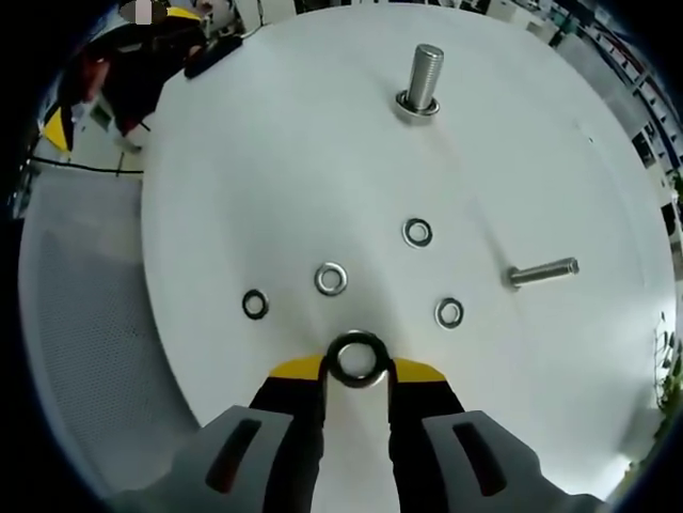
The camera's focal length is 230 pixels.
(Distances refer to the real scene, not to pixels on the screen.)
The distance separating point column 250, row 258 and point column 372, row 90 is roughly 7.0 inches.
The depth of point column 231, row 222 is 5.6 inches.
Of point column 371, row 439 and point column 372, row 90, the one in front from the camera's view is point column 371, row 439.
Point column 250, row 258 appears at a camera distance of 5.4 inches.
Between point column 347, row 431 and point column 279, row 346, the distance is 2.8 inches.
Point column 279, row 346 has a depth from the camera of 5.0 inches.
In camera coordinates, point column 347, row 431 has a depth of 4.5 inches.
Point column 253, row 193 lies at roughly 5.7 inches from the camera.
